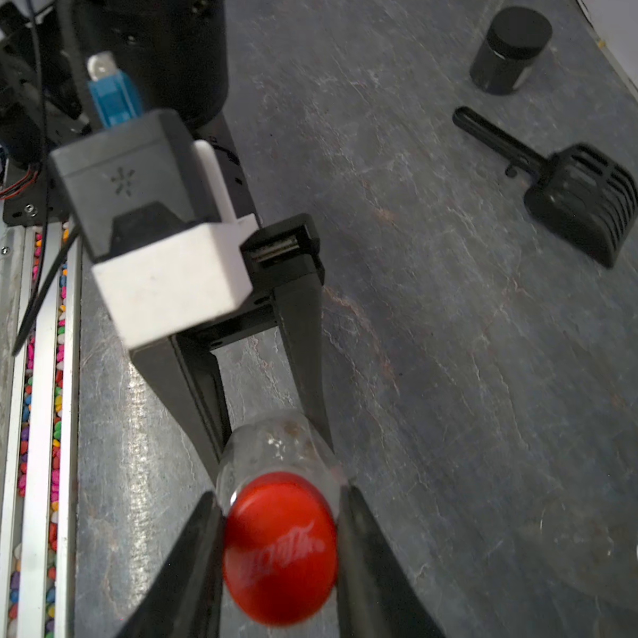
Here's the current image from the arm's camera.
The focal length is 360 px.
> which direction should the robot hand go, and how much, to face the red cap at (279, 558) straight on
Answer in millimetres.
1 to the right, 3 down
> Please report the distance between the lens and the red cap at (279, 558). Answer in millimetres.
89
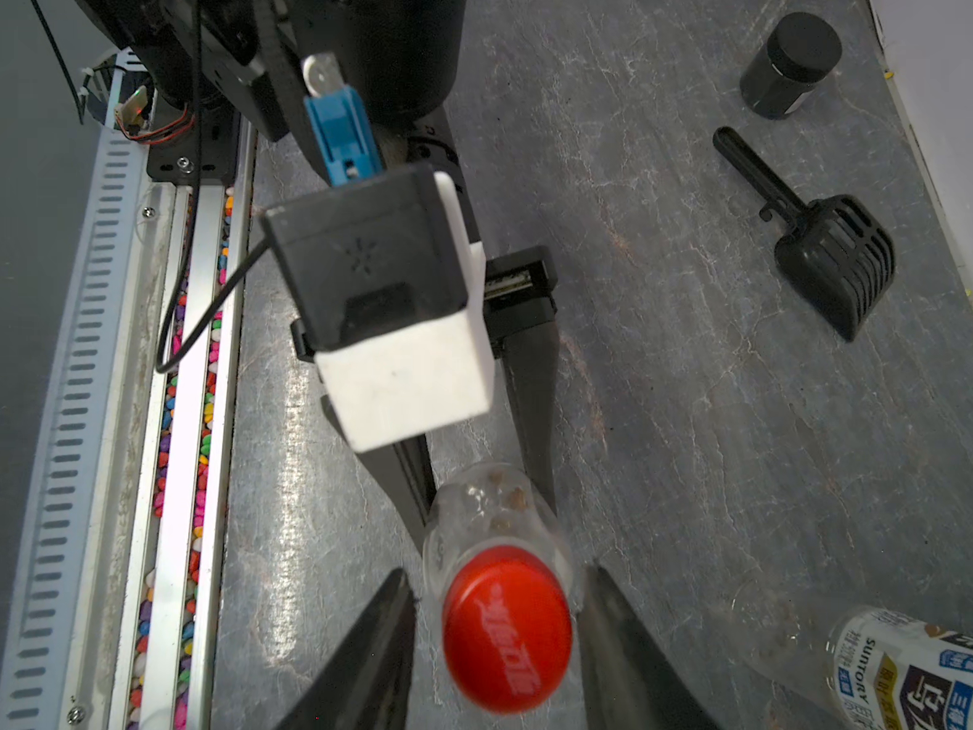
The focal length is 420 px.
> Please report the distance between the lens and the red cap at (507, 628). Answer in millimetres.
91
